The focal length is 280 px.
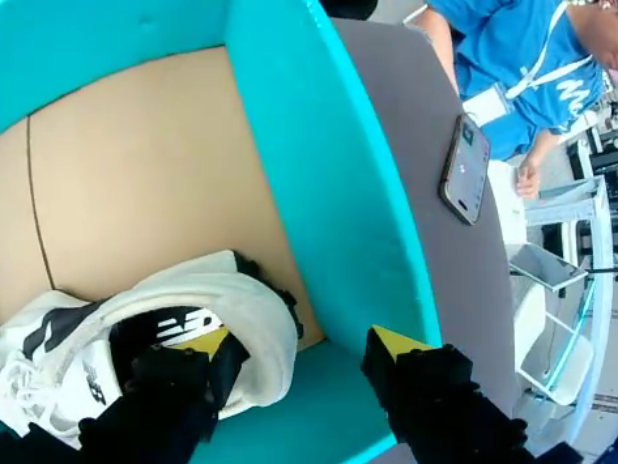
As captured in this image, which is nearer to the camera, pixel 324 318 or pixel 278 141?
pixel 278 141

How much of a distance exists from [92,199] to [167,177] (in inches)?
2.68

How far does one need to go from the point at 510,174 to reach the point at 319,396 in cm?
83.5

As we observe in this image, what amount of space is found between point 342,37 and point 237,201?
0.237 m

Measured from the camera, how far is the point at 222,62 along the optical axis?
20.7 cm

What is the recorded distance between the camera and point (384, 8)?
1351mm

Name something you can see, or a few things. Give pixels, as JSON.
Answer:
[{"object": "white shoe", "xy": [260, 324]}]

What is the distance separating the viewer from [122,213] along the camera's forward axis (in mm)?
176

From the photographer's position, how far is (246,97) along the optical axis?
0.659ft

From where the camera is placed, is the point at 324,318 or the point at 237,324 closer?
the point at 237,324

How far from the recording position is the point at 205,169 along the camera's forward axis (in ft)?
0.661

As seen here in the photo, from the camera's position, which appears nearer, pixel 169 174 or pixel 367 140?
pixel 367 140

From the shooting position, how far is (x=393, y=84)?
0.934 feet

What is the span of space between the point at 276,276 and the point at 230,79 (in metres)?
0.176

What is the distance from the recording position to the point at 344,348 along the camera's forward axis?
0.642ft

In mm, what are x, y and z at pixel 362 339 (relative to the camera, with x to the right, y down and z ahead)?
(34, 67, 162)

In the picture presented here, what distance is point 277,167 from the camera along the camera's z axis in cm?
19.2

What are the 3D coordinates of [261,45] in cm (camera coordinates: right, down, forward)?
(-2.9, -11.8, 14.3)
